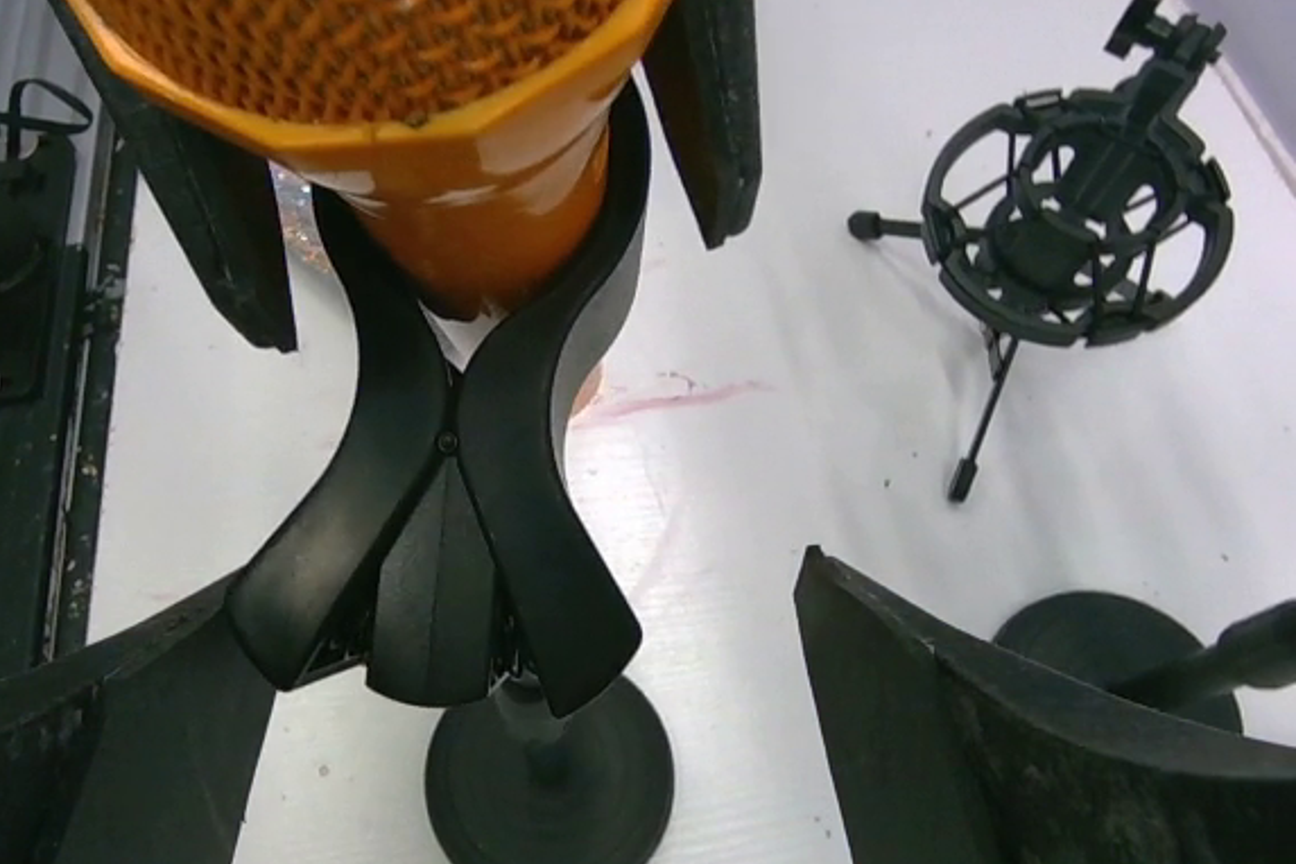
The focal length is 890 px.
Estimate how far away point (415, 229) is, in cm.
9.7
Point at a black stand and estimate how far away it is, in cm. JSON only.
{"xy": [550, 808], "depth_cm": 38.7}
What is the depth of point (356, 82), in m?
0.062
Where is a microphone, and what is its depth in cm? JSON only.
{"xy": [433, 64], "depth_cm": 6.1}
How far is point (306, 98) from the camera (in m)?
0.062
